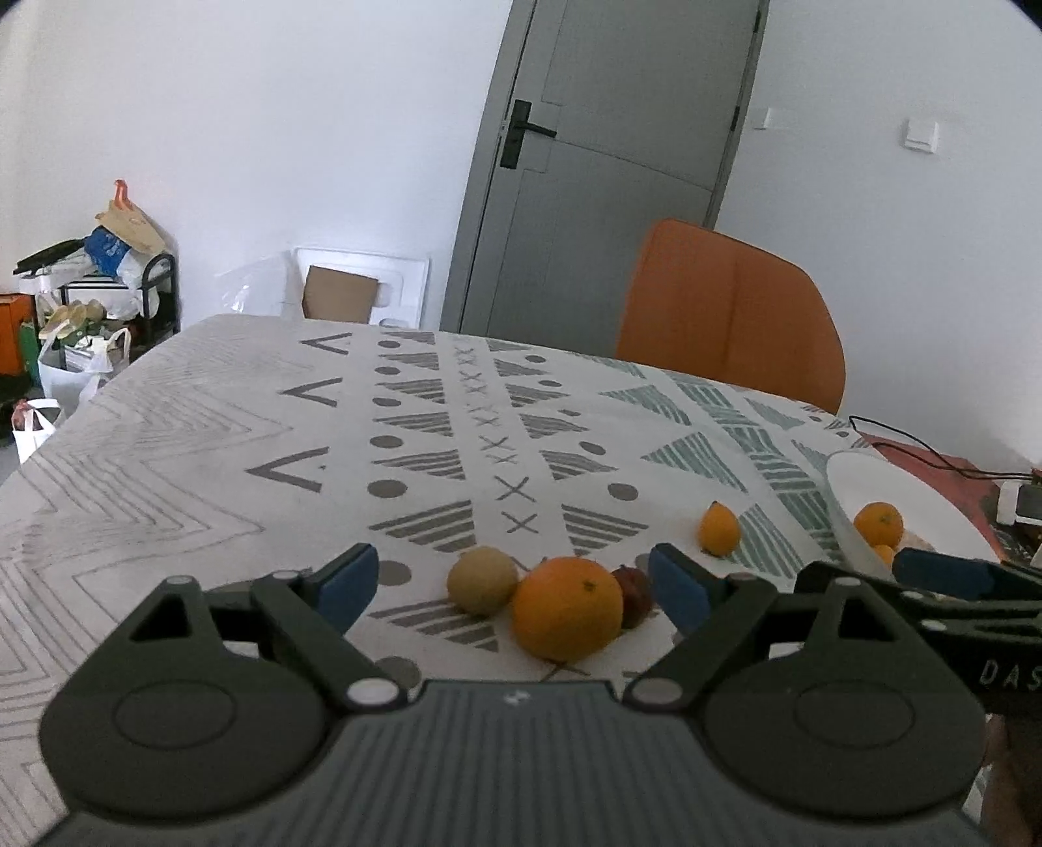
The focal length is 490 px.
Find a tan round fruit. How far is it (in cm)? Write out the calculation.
Location: (482, 580)
Edge pixels: (466, 613), (498, 549)
Apparent size = sqrt((498 - 466)^2 + (613 - 549)^2) = 72 px
Actual size: about 2.8 cm
Depth = focal length * actual size / apparent size = 490 * 2.8 / 72 = 19.1 cm
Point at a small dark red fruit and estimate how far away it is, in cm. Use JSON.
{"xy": [633, 597], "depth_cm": 18.9}
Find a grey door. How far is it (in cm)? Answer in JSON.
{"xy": [606, 170], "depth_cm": 142.7}
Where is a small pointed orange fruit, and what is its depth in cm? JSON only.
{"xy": [718, 530], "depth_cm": 24.2}
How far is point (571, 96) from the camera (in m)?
1.28
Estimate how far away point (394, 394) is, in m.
0.32
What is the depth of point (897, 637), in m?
0.06
